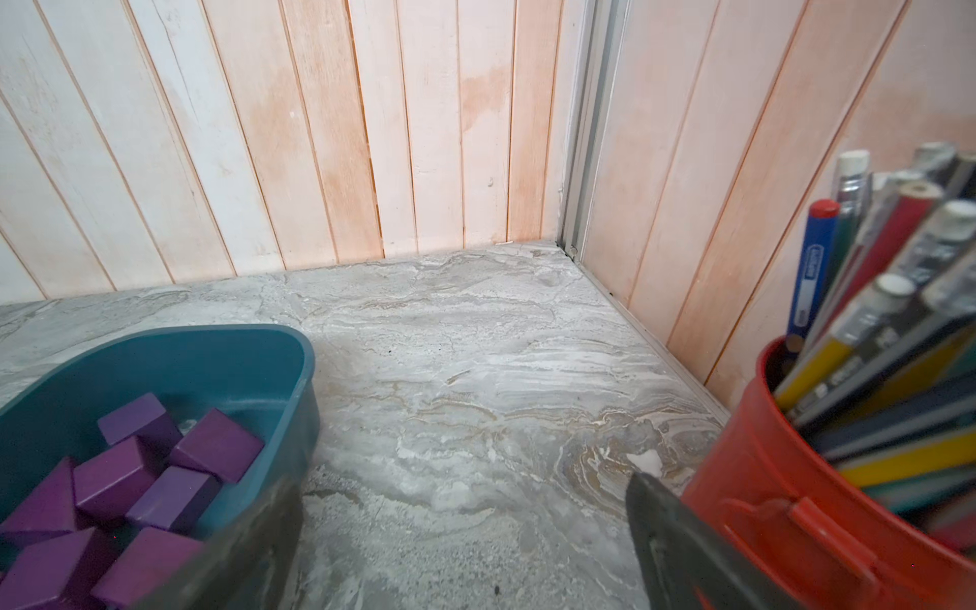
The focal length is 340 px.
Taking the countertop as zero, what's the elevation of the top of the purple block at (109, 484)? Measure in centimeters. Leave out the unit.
2.8
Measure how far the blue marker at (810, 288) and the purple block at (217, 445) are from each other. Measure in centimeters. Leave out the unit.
32.3
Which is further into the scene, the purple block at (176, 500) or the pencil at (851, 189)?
purple block
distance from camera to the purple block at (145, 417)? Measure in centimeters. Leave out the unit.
23.0
